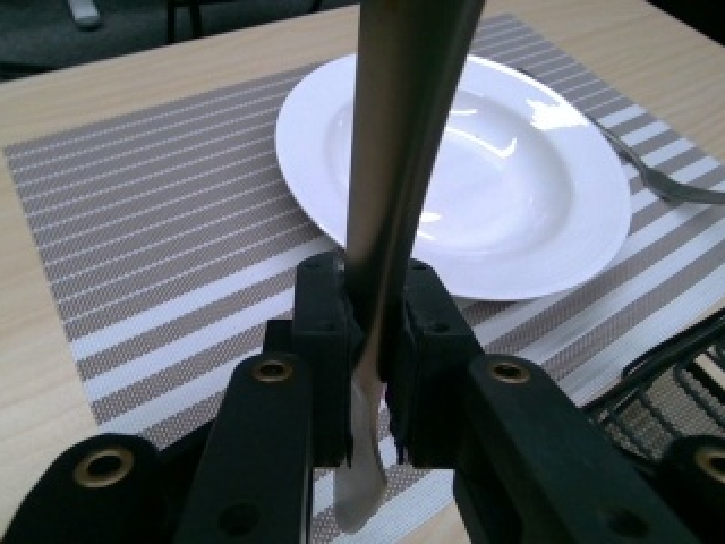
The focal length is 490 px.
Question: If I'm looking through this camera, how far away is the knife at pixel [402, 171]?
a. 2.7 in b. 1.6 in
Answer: a.

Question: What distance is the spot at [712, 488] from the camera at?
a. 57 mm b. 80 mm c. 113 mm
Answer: a.

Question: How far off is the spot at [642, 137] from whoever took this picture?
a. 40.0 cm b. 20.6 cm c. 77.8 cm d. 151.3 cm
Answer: a.

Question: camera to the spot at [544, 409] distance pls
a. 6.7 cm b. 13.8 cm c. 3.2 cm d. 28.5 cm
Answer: a.

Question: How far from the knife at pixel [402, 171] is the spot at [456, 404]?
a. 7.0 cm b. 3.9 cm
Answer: b.

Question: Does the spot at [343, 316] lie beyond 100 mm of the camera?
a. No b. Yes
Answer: a.

